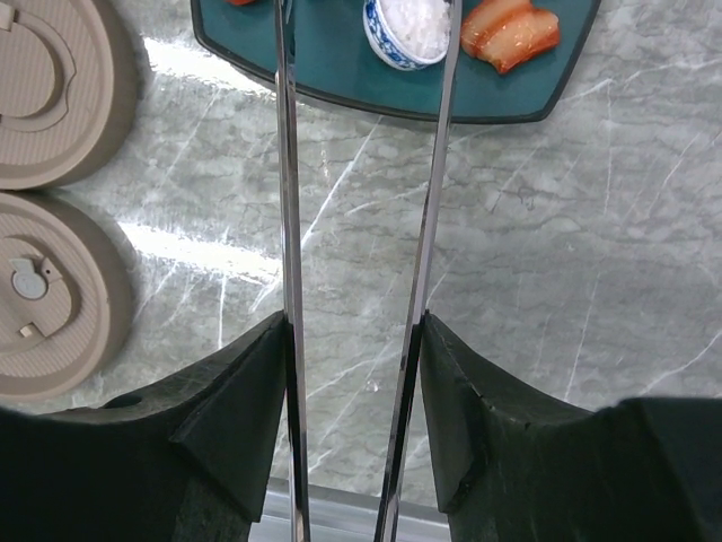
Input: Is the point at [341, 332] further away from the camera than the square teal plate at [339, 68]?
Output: Yes
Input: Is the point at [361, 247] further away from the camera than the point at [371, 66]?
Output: Yes
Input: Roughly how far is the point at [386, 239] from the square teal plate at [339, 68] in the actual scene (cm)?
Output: I'd say 8.8 cm.
